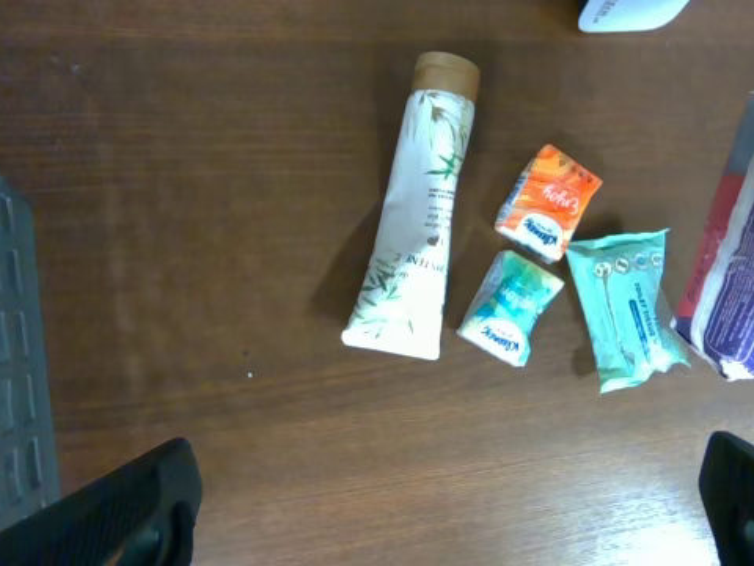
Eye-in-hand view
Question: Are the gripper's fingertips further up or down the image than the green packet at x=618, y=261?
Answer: down

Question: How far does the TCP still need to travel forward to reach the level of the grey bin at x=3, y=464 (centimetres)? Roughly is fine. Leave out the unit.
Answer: 12

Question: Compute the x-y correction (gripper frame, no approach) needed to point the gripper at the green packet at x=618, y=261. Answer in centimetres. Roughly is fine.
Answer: right: 12; down: 8

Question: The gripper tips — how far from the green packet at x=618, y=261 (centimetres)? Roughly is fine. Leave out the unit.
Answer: 32

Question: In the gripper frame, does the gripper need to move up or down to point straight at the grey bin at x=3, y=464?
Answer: down

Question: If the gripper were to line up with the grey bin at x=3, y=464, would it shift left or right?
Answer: left

